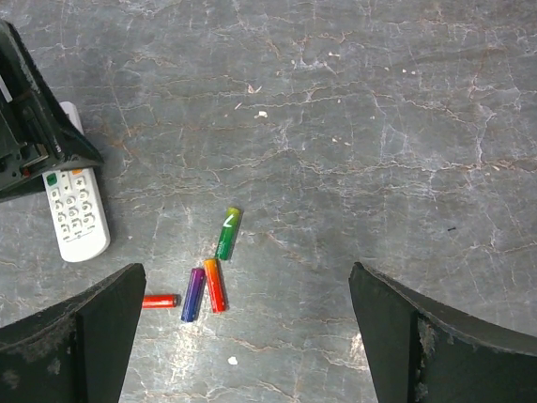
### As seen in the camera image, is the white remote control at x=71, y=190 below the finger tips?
no

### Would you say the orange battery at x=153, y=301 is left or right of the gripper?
left

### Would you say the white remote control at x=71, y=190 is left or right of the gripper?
left

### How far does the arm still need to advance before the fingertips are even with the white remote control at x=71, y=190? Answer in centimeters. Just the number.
14.4

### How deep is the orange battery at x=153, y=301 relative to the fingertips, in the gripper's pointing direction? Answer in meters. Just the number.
0.064

